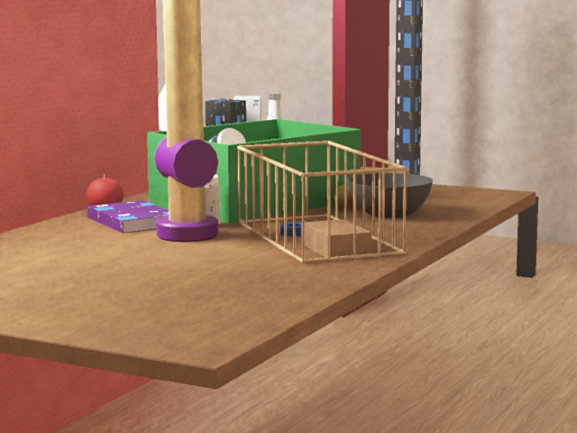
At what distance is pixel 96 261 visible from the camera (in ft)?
7.619

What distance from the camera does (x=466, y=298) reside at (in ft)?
14.719

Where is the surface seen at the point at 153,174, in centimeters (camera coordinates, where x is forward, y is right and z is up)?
(286.1, -31.4, 9.8)

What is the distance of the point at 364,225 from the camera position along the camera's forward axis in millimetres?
2534

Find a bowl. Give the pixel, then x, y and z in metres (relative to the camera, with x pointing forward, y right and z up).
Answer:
(412, 195), at (2.668, 0.269, 0.046)

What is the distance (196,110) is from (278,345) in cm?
76.2

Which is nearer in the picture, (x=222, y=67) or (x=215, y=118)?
(x=215, y=118)

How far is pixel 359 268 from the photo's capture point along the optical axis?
2.255 m

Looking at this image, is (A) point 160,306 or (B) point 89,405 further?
(B) point 89,405

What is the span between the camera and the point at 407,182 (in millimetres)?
2820

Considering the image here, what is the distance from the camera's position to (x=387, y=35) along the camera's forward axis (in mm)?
4363

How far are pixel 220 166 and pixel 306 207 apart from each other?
21.1 cm

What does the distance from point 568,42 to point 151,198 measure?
286.5cm

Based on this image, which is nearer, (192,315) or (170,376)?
(170,376)

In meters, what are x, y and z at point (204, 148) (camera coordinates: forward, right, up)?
(2.468, -0.169, 0.137)

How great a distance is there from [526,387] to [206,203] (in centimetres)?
135.7

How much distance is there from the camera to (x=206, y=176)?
2.481m

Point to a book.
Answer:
(127, 216)

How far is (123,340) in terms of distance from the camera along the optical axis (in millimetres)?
1818
